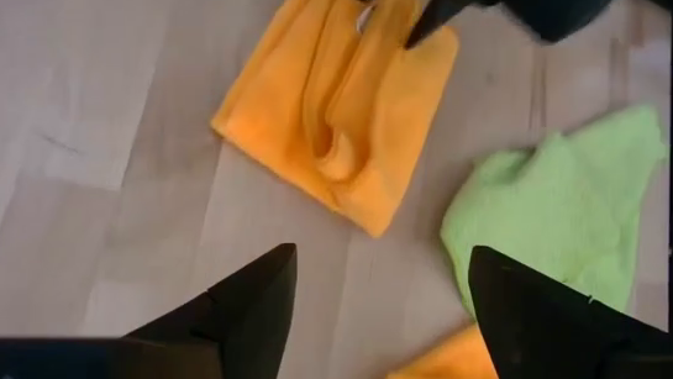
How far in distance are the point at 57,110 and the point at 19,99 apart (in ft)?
0.058

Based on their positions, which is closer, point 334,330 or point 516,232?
point 334,330

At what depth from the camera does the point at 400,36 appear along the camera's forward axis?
27.1 cm

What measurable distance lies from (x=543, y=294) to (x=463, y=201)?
0.203 m

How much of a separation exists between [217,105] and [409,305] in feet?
0.599

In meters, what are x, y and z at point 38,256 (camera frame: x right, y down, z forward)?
(-0.153, 0.034, 0.208)

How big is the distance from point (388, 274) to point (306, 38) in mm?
165

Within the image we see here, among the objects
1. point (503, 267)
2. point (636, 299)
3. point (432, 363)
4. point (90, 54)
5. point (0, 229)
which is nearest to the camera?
point (503, 267)

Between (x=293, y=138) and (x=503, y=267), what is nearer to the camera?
(x=503, y=267)

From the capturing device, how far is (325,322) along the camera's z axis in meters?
0.253

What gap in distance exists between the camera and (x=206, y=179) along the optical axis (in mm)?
241

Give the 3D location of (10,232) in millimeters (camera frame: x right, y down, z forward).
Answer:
(-165, 22, 205)

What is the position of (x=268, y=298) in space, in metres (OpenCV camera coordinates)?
(-0.013, 0.021, 0.078)

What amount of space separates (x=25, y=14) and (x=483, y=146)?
30.6 cm

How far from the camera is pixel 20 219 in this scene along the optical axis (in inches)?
8.15

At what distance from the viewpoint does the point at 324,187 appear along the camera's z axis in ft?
0.833

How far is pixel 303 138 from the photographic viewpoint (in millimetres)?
257

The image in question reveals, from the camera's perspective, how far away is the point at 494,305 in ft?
0.285

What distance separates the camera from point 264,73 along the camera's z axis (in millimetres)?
250

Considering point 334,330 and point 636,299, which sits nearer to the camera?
point 334,330

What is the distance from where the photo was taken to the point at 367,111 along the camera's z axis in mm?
255

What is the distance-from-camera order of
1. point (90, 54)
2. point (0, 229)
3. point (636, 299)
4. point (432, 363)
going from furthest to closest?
point (636, 299)
point (432, 363)
point (90, 54)
point (0, 229)

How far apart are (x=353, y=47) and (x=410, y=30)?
1.61 inches
